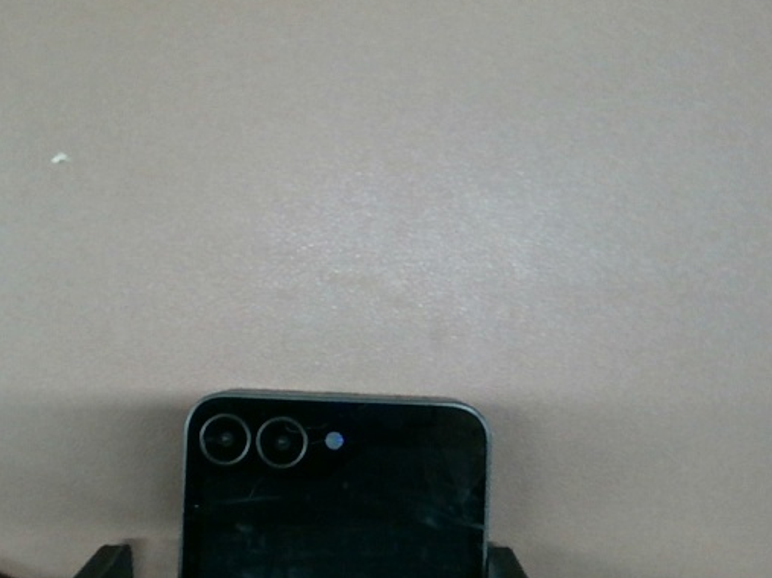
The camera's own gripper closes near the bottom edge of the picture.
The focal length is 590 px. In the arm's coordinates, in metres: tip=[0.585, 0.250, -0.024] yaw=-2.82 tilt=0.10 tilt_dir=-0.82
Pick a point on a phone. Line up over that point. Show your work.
Phone: at (334, 536)
Going straight down, the gripper lands at: (307, 559)
Offset right in the image ≈ 0.010 m
Offset up in the image ≈ 0.015 m
Image right, in the arm's axes = (cos(yaw), sin(yaw)) = (cos(-2.82), sin(-2.82)) = (-0.949, -0.316)
Image up, in the arm's axes = (-sin(yaw), cos(yaw)) = (0.316, -0.949)
Move = offset right × image right + offset up × image up = 0.010 × (-0.949, -0.316) + 0.015 × (0.316, -0.949) = (-0.005, -0.017) m
Goal = tip + move = (0.585, 0.250) + (-0.005, -0.017) = (0.580, 0.233) m
Distance to move = √((-0.005)² + (-0.017)²) = 0.018 m
Lined up before moving (within 0.02 m)? 0.018 < 0.02, so yes
